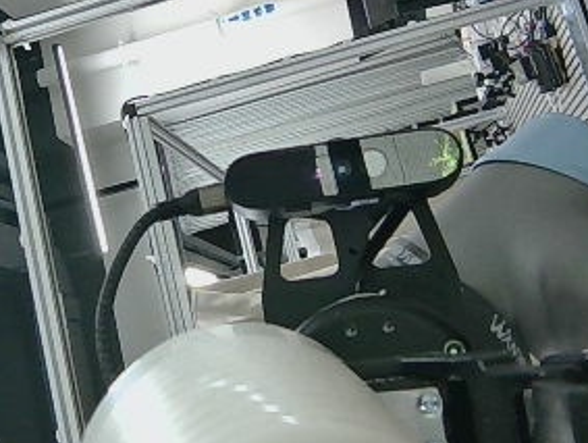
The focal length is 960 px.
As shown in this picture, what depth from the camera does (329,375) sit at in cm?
20.3

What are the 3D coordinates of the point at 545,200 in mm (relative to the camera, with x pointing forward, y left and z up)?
(442, -112, 10)

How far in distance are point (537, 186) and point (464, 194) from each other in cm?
3.6

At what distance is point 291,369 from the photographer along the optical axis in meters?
0.201

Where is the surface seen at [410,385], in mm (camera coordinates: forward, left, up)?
(283, -33, -47)

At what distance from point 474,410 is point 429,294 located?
0.331 feet

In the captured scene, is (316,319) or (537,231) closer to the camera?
(316,319)

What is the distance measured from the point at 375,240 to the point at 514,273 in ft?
0.313

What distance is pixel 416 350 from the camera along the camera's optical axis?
33.5 centimetres

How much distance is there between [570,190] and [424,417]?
0.681 feet

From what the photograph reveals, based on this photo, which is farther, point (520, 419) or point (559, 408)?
point (520, 419)

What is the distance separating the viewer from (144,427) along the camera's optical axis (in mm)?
184

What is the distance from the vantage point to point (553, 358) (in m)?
0.245

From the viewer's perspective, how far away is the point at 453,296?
356 millimetres

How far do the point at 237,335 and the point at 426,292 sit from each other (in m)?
0.148

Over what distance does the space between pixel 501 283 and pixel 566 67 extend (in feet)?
5.775

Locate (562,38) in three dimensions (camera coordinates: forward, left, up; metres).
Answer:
(2.055, -0.565, 0.388)

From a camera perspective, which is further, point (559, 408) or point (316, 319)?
point (316, 319)

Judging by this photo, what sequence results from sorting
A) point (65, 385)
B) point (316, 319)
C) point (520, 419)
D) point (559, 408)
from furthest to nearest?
point (65, 385), point (316, 319), point (520, 419), point (559, 408)

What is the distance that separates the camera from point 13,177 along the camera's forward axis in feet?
4.665

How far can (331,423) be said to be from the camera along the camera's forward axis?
176mm

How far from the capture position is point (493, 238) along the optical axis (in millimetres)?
443

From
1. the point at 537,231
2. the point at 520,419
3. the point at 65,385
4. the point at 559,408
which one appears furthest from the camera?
the point at 65,385
